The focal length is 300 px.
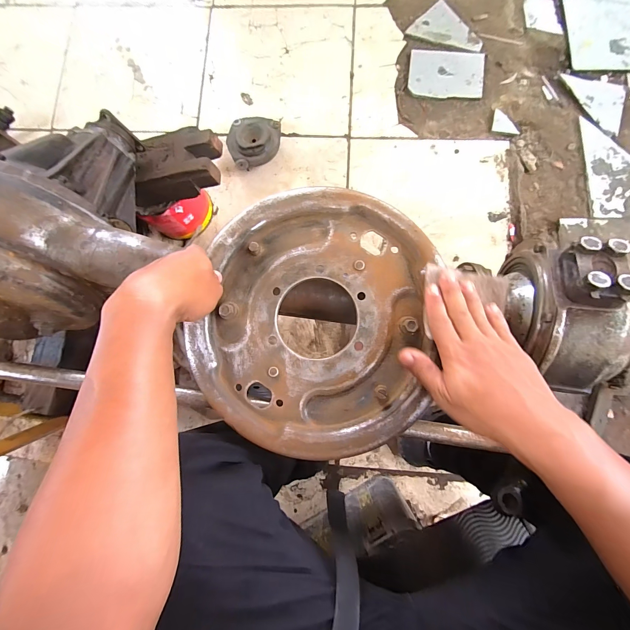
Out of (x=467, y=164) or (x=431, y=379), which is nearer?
(x=431, y=379)

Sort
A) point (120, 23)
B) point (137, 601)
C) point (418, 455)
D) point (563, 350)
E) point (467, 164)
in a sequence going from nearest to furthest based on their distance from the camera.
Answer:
point (137, 601)
point (563, 350)
point (418, 455)
point (467, 164)
point (120, 23)

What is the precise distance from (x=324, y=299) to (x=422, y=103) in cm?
70.0

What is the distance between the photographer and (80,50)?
820 millimetres

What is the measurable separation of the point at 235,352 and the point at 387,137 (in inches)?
27.74

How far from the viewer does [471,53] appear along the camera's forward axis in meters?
0.773

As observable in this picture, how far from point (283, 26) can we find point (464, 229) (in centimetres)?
73.7

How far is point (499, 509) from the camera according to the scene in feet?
1.140

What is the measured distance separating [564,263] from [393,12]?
0.897m

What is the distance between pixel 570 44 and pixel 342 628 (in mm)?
1257

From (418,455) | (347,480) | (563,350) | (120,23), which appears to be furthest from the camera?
(120,23)

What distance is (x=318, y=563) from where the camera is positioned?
0.297m

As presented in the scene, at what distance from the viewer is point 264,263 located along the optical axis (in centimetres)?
35.7

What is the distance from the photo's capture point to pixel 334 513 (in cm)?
37.3

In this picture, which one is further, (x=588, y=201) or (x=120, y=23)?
(x=120, y=23)

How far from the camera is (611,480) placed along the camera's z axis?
0.676ft

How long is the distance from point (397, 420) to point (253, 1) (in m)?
1.131

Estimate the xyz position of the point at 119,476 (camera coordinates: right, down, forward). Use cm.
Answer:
(-12.3, 10.2, 18.7)

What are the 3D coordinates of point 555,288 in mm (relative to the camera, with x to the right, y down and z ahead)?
(254, -29, 314)

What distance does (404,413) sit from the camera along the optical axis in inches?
12.50

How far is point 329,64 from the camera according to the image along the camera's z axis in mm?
792

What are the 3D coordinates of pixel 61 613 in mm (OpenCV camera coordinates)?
(-133, 156, 156)

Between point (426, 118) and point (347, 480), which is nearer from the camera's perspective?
point (347, 480)
